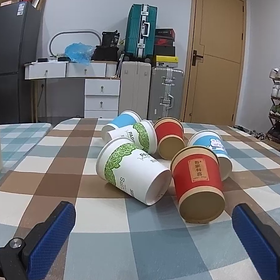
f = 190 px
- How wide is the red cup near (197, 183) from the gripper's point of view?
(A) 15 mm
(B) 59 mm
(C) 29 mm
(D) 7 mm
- B
